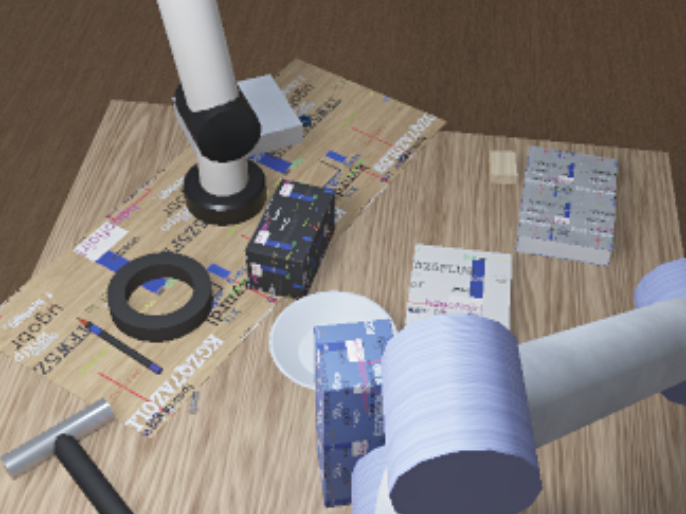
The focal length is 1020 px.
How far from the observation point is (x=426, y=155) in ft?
4.488

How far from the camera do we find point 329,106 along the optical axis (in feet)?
4.705

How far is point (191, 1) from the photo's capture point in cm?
105.0

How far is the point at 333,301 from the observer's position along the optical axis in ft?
3.826

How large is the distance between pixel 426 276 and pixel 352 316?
4.00 inches

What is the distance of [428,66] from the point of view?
289.6 centimetres

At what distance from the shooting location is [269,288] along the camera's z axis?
118.9cm

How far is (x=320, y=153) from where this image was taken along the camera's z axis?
1366mm

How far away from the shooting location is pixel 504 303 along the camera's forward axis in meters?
1.161

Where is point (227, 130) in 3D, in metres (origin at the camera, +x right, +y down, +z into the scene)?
(-0.130, -0.144, 1.170)

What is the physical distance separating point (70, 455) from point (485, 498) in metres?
0.483

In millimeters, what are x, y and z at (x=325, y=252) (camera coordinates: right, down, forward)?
(-21, -5, 1237)

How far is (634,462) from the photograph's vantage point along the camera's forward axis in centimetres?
104.1

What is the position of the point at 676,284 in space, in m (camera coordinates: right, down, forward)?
(0.343, 0.029, 1.021)
